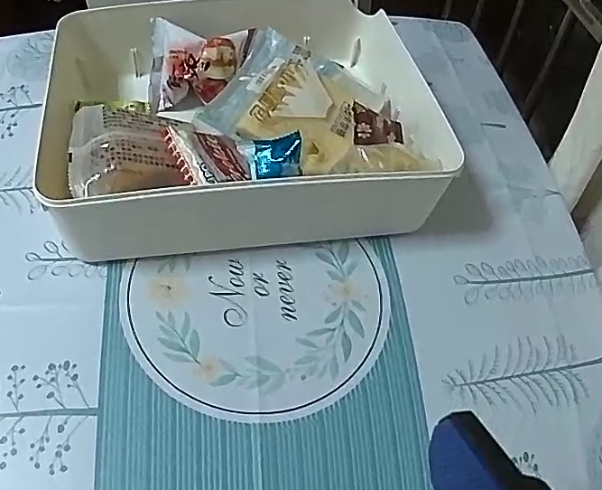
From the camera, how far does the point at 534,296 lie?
1.410 feet

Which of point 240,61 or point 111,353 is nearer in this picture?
point 111,353

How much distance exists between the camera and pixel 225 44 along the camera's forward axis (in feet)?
1.540

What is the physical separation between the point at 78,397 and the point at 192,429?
0.081m

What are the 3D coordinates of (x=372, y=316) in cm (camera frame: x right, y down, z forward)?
(5.3, 5.2, 40.4)

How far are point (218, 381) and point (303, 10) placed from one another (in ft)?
1.157

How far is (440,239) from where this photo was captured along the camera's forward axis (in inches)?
17.73

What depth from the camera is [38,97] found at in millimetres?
503

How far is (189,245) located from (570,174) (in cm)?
36.0

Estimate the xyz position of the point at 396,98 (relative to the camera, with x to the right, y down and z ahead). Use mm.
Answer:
(89, -130, 488)

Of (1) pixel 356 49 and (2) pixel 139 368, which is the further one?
(1) pixel 356 49

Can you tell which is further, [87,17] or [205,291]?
[87,17]

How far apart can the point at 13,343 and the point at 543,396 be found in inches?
15.42

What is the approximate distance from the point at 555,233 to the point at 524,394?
16.2 centimetres

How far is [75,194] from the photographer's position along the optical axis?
0.355 meters

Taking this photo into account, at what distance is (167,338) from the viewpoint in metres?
0.374

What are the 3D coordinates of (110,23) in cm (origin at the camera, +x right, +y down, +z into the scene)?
(-16.9, -20.8, 46.7)

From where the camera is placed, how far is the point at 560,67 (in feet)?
2.393

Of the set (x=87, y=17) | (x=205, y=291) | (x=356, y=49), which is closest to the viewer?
(x=205, y=291)

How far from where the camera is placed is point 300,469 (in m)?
0.334

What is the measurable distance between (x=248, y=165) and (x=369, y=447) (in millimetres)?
210

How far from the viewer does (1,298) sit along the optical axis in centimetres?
37.3

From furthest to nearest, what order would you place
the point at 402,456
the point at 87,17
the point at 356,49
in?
the point at 356,49, the point at 87,17, the point at 402,456
